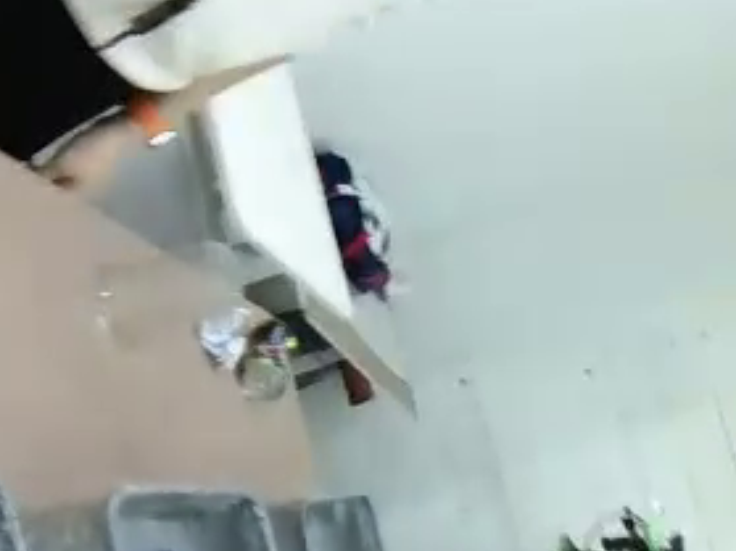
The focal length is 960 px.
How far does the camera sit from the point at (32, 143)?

About 0.89 meters.

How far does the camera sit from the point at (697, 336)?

About 3.55 meters.

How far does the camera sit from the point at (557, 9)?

About 2.63 meters.

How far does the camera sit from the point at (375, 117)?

About 3.00 meters.

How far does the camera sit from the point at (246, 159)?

About 1.48 meters.

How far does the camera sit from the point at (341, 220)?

About 2.58 meters.

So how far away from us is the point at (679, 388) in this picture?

About 3.51 meters.

